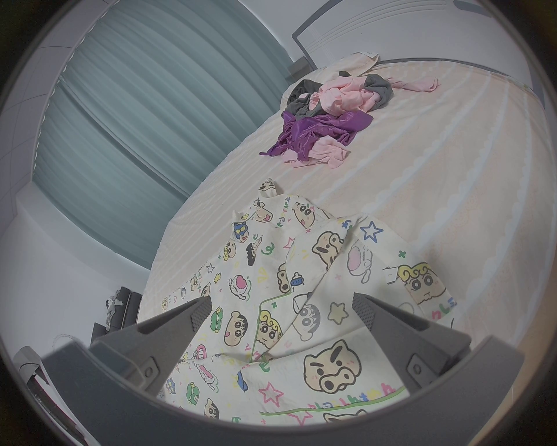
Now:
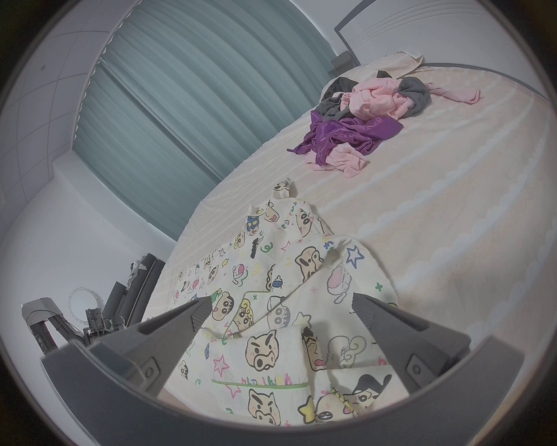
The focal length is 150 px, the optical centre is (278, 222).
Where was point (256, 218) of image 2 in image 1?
[243, 223]
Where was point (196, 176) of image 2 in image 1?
[161, 196]
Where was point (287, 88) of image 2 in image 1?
[247, 97]
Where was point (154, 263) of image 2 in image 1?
[129, 297]
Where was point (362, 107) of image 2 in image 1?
[334, 103]
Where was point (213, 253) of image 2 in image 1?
[200, 271]
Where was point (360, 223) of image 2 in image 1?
[360, 204]
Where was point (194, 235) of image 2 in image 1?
[170, 258]
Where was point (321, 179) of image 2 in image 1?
[305, 173]
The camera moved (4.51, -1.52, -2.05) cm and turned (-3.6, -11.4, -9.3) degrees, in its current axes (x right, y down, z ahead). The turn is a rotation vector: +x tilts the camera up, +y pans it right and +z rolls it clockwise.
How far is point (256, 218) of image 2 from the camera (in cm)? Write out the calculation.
In image 1: (243, 223)
Lens distortion: small
Without the rotation = (243, 223) rotated by (3.6, 11.4, 9.3) degrees = (274, 211)
Parallax in x = 274 - 256 = 18 px
Pixels from centre = 274 - 278 = -4 px
Depth = (focal length × move right - pixels from centre × move ahead) / parallax = (150 × 4.51 - (-4) × (-2.05)) / 18 = (676.5 - 8.2) / 18 = 668.3 / 18 = 37.1 cm
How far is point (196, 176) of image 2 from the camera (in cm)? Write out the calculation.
In image 1: (161, 196)
Lens distortion: too large to triangulate
Depth by eye ≈ 158.7 cm
